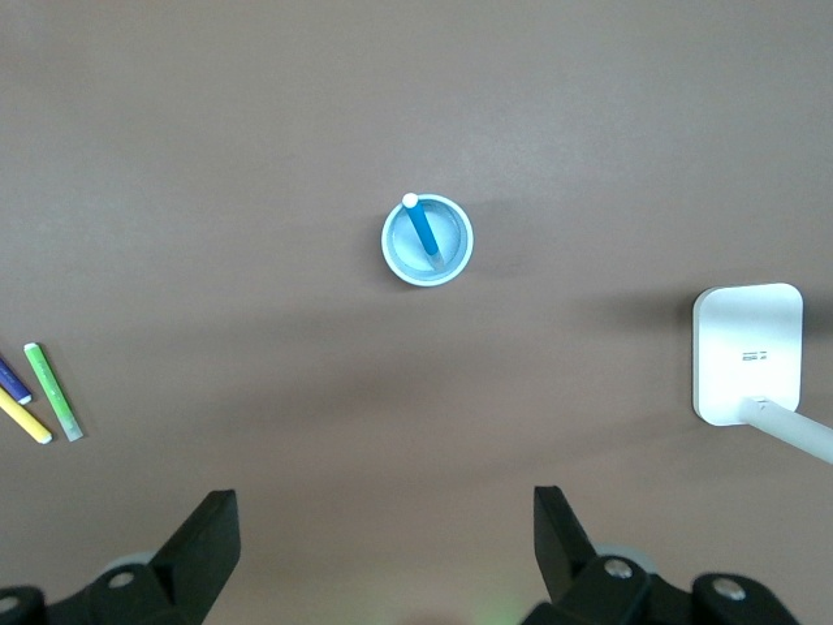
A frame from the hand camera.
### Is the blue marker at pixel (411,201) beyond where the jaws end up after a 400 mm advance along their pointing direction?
no

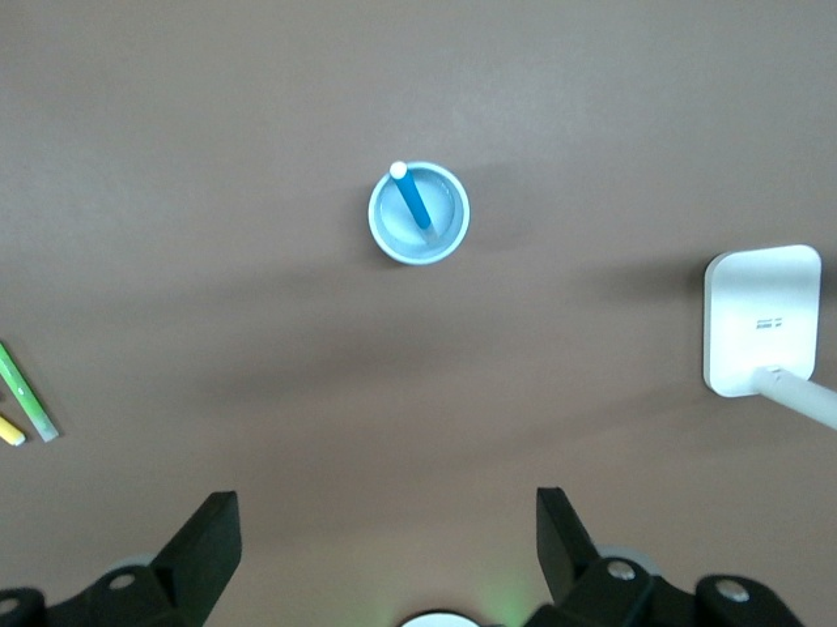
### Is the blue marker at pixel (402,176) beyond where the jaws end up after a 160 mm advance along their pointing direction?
yes

